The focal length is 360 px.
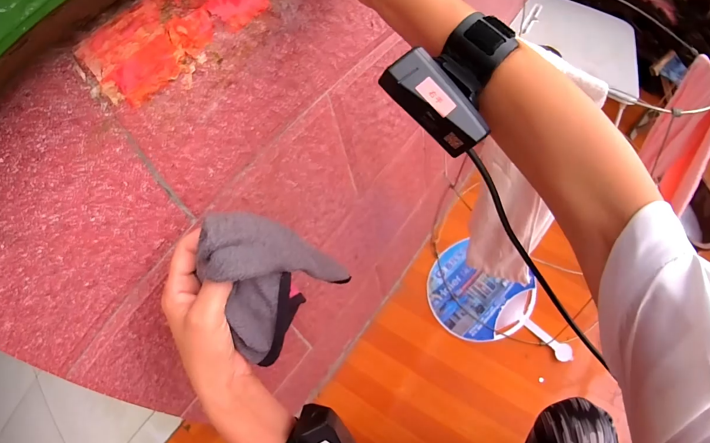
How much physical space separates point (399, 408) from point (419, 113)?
2.093 feet

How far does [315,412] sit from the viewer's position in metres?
0.25

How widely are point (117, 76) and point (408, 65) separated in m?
0.18

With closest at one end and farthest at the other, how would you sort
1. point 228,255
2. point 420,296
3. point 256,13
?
point 228,255, point 256,13, point 420,296

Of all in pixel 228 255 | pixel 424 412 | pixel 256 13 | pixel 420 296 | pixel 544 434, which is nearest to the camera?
pixel 228 255

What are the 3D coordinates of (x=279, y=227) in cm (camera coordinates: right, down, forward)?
(-5.5, 0.5, 25.9)

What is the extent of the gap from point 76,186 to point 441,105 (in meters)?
0.24

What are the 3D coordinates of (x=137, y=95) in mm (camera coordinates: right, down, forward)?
(-145, -89, 204)

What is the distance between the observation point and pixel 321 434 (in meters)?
0.24

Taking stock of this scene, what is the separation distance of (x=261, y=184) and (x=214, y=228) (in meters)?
0.14

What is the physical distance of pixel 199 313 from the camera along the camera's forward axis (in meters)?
0.21

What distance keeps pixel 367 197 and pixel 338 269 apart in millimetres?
253

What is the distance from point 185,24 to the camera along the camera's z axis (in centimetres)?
21.1

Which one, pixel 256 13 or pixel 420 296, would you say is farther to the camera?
pixel 420 296

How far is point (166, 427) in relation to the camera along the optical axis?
0.68 meters

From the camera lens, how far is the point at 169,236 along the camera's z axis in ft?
0.91

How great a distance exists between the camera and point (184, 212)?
0.925ft

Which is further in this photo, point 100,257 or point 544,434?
point 544,434

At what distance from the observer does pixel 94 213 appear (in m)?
0.21

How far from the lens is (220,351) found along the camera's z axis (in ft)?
0.72

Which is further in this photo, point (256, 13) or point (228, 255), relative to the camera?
point (256, 13)

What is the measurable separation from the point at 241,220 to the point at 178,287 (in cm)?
6.8

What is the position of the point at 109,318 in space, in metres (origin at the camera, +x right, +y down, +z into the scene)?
(-0.207, 0.082, 0.249)
